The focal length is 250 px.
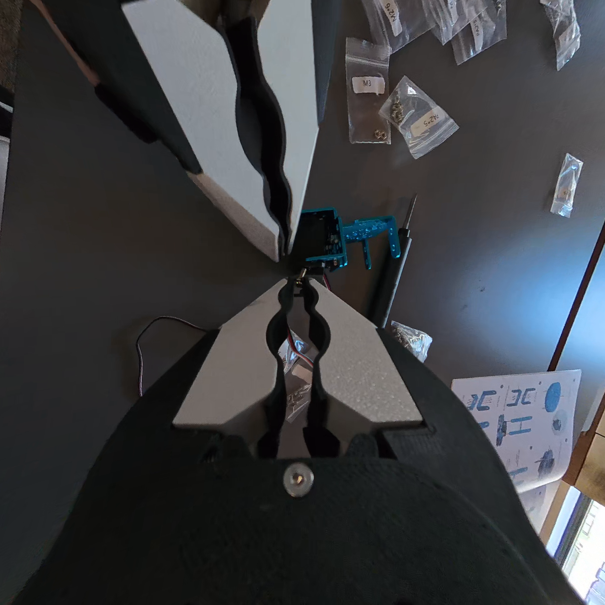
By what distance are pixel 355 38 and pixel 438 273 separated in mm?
202

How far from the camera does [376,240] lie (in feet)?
0.73

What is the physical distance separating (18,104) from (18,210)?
53 mm

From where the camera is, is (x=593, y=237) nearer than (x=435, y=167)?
No

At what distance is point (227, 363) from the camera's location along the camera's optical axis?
81mm

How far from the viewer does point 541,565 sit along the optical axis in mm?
43

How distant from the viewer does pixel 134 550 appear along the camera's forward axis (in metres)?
0.04

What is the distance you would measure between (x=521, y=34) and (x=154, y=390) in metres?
0.40

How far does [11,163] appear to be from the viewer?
134 mm

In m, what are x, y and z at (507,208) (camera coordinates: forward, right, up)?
(0.271, 0.219, 0.101)

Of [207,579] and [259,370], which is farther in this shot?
[259,370]

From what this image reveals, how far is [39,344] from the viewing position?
0.15 metres

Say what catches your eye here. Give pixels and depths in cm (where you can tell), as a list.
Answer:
- blue bracket [363, 230]: 16.4 cm
- black servo [311, 235]: 15.9 cm
- small screw [302, 273]
- dark table [98, 262]: 15.6 cm

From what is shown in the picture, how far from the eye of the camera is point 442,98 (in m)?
0.22

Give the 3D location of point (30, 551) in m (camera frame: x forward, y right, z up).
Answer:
(0.175, -0.187, -0.172)

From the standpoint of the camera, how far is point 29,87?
131 mm

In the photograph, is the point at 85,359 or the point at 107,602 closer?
the point at 107,602

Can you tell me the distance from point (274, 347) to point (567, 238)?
0.42 metres
